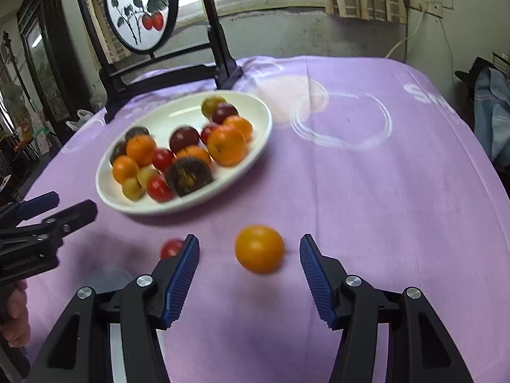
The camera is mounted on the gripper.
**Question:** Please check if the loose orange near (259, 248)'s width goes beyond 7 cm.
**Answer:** No

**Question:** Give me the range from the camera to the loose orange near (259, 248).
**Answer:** 0.152 m

